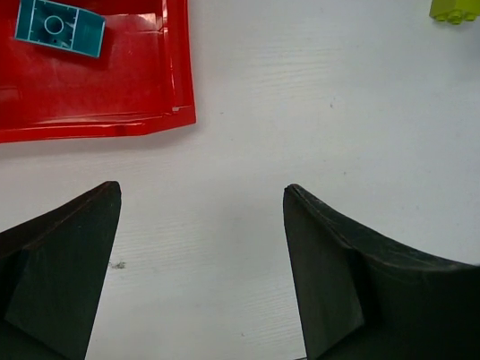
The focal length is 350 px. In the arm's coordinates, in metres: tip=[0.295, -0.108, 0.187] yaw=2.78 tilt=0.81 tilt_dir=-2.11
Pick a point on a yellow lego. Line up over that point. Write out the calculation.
Yellow lego: at (459, 5)
Going straight down, the gripper lands at: (173, 152)
Gap right in the picture ≈ 0.248 m
Gap up in the picture ≈ 0.130 m
Picture right, in the arm's axes = (cos(yaw), sin(yaw)) = (cos(2.78), sin(2.78)) = (-0.935, 0.354)
Picture up, in the arm's axes = (-sin(yaw), cos(yaw)) = (-0.354, -0.935)
Move = gap right × picture right + gap up × picture up = 0.248 × (-0.935, 0.354) + 0.130 × (-0.354, -0.935) = (-0.278, -0.034) m
New position = tip + move = (0.295, -0.108) + (-0.278, -0.034) = (0.017, -0.142) m
Length of the move = √((-0.278)² + (-0.034)²) = 0.280 m
Lined up before moving (within 0.02 m)? 0.280 ≥ 0.02, so no
